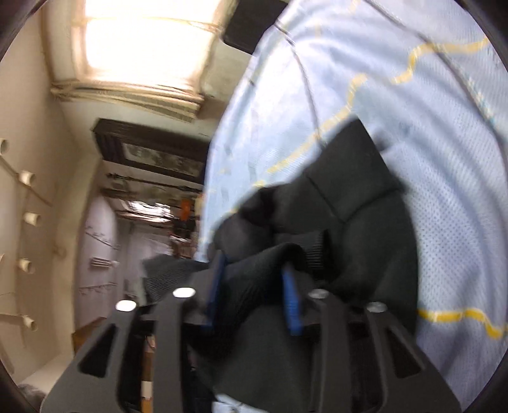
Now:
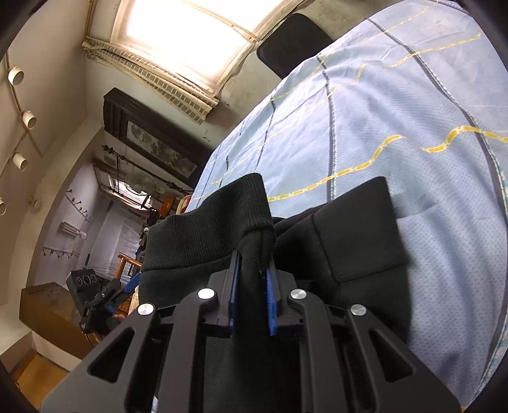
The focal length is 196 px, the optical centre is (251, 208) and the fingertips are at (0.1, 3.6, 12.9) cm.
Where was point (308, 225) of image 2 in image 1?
[304, 180]
